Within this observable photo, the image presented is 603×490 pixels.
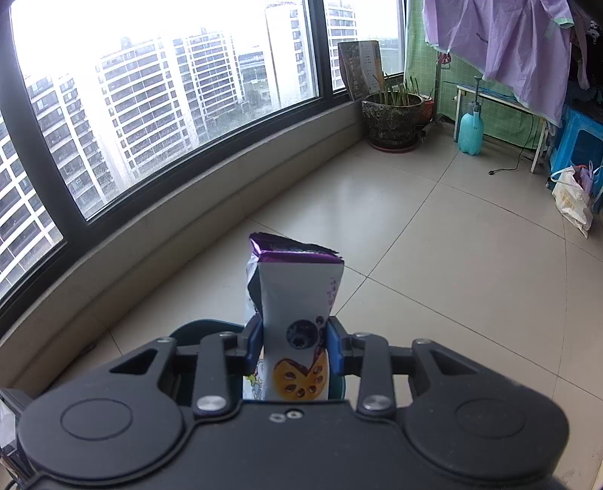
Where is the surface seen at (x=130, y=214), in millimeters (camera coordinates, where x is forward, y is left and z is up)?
(702, 466, 114)

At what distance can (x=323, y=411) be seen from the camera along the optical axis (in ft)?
0.180

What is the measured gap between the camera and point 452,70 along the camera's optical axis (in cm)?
106.4

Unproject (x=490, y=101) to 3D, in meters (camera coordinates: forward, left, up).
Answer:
(1.099, -1.080, 0.839)

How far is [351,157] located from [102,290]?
3.530 feet

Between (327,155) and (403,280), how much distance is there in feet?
2.280

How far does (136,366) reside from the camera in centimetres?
7.4

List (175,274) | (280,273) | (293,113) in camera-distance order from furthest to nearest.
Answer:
(293,113)
(175,274)
(280,273)

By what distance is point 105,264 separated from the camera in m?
0.650

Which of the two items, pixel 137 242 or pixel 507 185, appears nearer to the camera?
pixel 137 242

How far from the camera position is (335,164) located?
1.139 m

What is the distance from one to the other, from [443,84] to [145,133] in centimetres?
143.7

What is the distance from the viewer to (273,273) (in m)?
0.112

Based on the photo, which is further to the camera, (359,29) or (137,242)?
(359,29)

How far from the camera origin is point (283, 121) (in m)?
0.977

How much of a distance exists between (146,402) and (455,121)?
170.1 cm

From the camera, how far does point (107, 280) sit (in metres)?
0.666

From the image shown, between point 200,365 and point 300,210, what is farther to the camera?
point 300,210

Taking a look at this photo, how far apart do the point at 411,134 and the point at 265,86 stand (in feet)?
2.305

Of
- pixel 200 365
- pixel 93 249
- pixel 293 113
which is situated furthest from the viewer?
pixel 293 113

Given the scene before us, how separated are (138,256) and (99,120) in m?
0.405

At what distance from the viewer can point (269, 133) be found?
957 mm

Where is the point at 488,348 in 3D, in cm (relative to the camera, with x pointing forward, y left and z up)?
(50.0, -43.8, -21.4)
